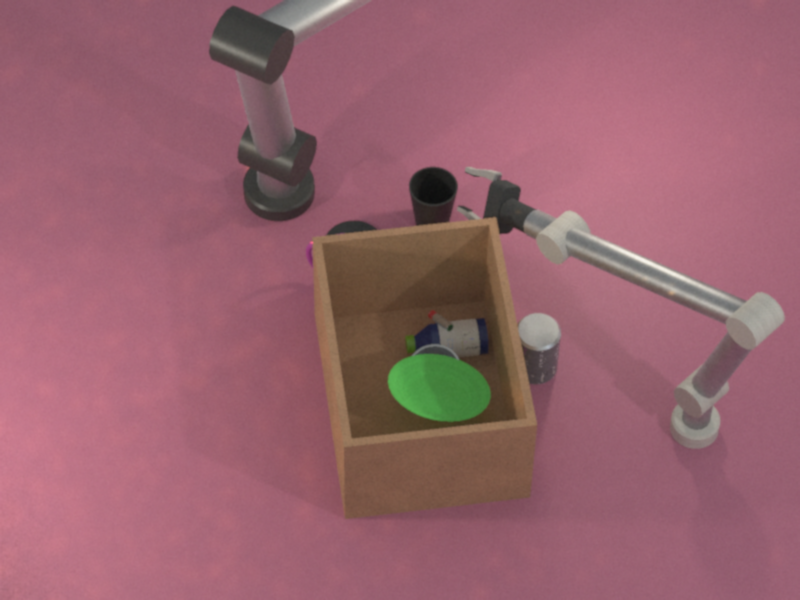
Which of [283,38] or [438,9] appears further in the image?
[438,9]

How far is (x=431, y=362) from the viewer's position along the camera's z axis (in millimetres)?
4388

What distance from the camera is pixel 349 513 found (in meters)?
4.281

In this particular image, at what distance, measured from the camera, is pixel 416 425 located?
14.409 feet

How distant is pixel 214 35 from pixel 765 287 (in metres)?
1.048

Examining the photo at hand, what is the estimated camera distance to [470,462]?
4204 mm

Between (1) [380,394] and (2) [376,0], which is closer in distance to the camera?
(1) [380,394]

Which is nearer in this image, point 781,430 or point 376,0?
point 781,430

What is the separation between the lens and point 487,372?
445.2 centimetres

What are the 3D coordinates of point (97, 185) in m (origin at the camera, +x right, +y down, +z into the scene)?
(-0.525, -0.199, 4.668)

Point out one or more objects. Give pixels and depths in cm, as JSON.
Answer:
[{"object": "can", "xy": [540, 346], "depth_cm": 435.4}, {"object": "cup", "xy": [432, 195], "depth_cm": 462.1}]

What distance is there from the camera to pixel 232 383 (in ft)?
14.562

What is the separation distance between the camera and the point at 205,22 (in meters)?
4.880

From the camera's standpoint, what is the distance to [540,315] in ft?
14.397

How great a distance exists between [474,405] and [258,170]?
57.6 cm

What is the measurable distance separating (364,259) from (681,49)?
83.0cm

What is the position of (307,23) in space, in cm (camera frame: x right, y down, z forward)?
(-14.7, -43.9, 427.1)

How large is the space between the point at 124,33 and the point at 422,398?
3.252ft
